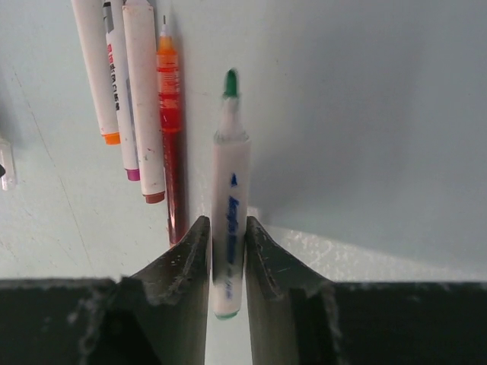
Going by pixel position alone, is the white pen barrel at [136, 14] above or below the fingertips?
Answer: Above.
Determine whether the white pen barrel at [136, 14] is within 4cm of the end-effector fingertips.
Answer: No.
